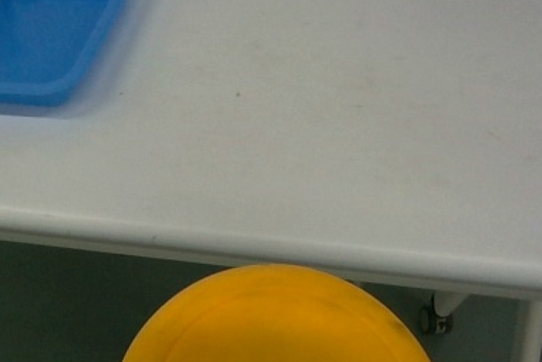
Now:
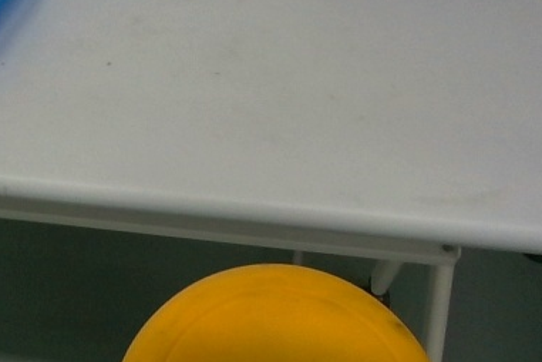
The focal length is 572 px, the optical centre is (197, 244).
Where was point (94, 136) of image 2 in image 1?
[242, 178]
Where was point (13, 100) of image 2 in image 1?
[142, 136]
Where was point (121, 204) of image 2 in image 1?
[285, 258]
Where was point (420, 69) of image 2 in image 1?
out of view
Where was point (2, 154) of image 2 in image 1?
[144, 200]
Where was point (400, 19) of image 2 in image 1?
[539, 45]
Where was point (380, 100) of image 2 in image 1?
out of view
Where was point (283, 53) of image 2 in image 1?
[424, 84]
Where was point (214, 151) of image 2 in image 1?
[379, 198]
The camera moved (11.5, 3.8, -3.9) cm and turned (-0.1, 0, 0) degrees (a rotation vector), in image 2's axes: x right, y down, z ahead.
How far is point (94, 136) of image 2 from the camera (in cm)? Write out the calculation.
Match in image 1: (242, 178)
Lens distortion: small
Corrected for the turn = (242, 178) rotated by (0.1, 0, 0) degrees = (242, 177)
Disparity in x = 242 - 94 = 148 px
Pixels from centre = 242 - 197 = 45 px
Depth = (focal length · move right - pixels from centre · move ahead) / disparity = (572 · 11.5 - 45 · (-3.9)) / 148 = (6578 - (-175.5)) / 148 = 6753.5 / 148 = 45.6 cm
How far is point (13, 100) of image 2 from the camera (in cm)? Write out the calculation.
Match in image 1: (142, 136)
Lens distortion: small
Corrected for the turn = (142, 136) rotated by (0.1, 0, 0) degrees = (142, 135)
Disparity in x = 142 - 13 = 129 px
Pixels from centre = 142 - 197 = -55 px
Depth = (focal length · move right - pixels from centre · move ahead) / disparity = (572 · 11.5 - (-55) · (-3.9)) / 129 = (6578 - 214.5) / 129 = 6363.5 / 129 = 49.3 cm
